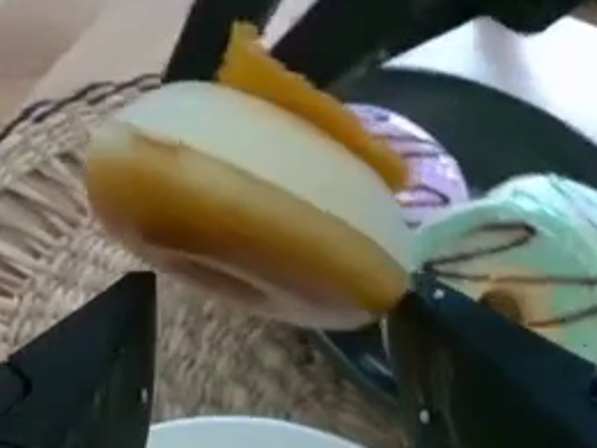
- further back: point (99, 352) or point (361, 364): Point (361, 364).
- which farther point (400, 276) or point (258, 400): Point (258, 400).
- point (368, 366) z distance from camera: 27.0 cm.
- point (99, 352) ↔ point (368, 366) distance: 20.2 cm.
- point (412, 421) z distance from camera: 9.8 cm.
